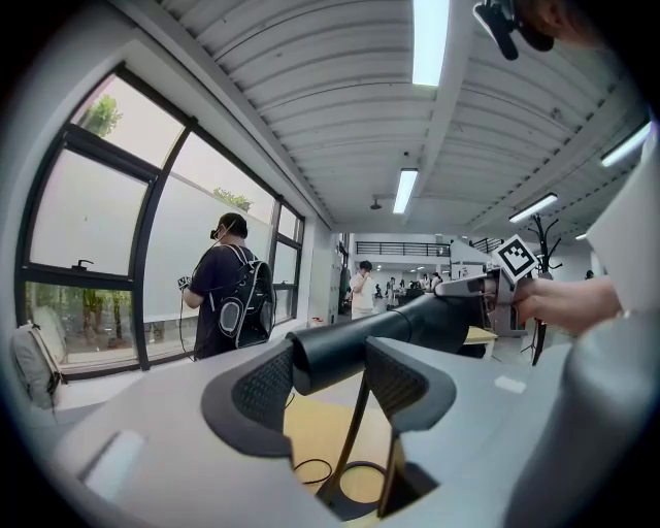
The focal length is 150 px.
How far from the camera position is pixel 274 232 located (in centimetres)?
235.7

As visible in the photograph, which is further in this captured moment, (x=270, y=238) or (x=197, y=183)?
(x=270, y=238)

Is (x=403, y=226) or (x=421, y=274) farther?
(x=421, y=274)

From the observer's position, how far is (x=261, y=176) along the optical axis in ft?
6.358

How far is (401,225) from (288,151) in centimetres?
319.8

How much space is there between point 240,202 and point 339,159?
1463 mm

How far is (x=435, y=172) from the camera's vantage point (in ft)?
6.165

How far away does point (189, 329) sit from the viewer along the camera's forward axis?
114.5cm

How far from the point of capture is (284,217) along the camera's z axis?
2.760 meters

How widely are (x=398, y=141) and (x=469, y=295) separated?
6.849ft

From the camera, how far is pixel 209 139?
111.3 centimetres

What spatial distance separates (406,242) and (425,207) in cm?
173.0

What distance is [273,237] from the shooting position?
2348 millimetres

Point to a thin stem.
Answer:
(354, 424)

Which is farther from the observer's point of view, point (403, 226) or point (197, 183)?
point (403, 226)

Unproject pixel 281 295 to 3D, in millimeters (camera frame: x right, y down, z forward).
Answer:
(-879, 588, 2776)

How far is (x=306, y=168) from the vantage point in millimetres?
2186

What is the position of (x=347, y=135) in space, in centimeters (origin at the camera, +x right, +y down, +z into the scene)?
(21.8, -151.6, 152.3)
